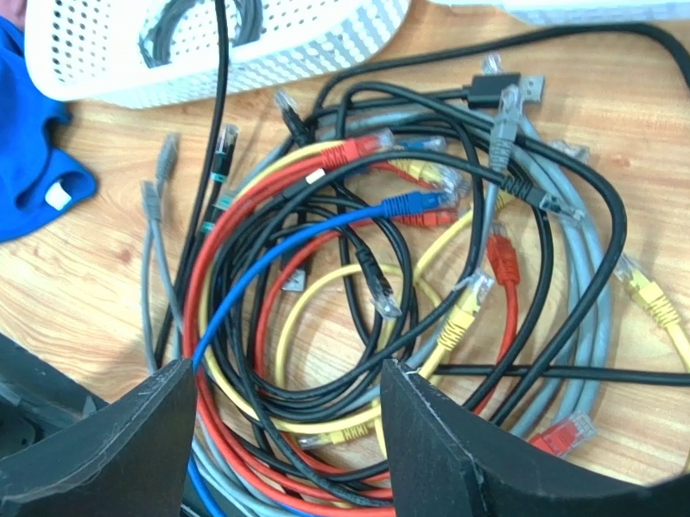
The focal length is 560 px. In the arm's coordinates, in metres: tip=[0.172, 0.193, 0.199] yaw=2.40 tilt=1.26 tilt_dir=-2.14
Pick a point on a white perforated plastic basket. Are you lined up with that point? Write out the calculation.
White perforated plastic basket: pixel (323, 35)
Going straight down, the gripper lands at: (457, 438)
Gap right in the image: about -0.035 m
Gap up in the image: about 0.231 m
Image right, in the arm's axes = (cos(yaw), sin(yaw)) = (cos(2.40), sin(2.40)) = (-0.737, 0.675)
Image up, in the arm's axes = (-sin(yaw), cos(yaw)) = (-0.675, -0.737)
Move = gap right * image right + gap up * image up = -0.035 * (-0.737, 0.675) + 0.231 * (-0.675, -0.737) = (-0.130, -0.194) m
New position = tip + move = (0.172, 0.193) + (-0.130, -0.194) = (0.042, -0.001) m
Length of the move = sqrt((-0.130)^2 + (-0.194)^2) = 0.234 m
Lined up (within 0.02 m)? 0.234 >= 0.02, so no
